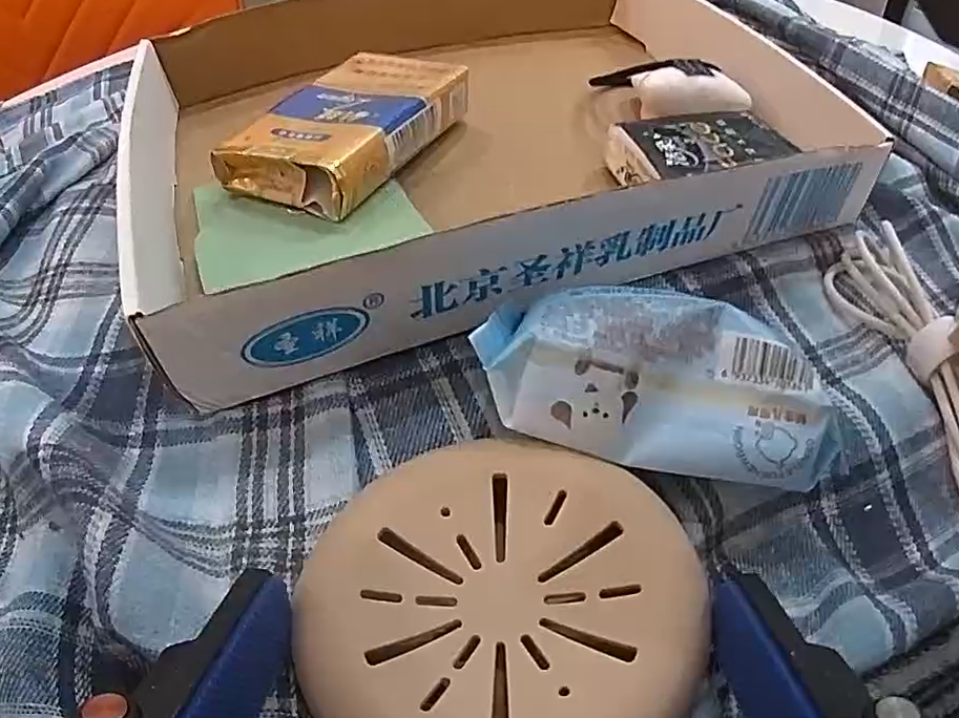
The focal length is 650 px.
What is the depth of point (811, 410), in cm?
12.6
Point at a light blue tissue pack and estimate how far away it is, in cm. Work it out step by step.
Position in the image: (658, 389)
Edges: (643, 468), (669, 290)
Apparent size = sqrt((669 - 643)**2 + (468 - 290)**2) = 180 px
Physical size ~ 4.0 cm
Depth = focal length * physical size / apparent size = 650 * 4.0 / 180 = 14.4 cm
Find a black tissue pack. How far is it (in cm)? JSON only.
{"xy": [700, 148], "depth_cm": 19.5}
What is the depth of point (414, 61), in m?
0.225
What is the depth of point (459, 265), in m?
0.151
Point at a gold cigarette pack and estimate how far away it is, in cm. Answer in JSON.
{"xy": [342, 138], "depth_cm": 18.5}
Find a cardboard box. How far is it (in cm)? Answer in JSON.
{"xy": [332, 326], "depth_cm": 15.1}
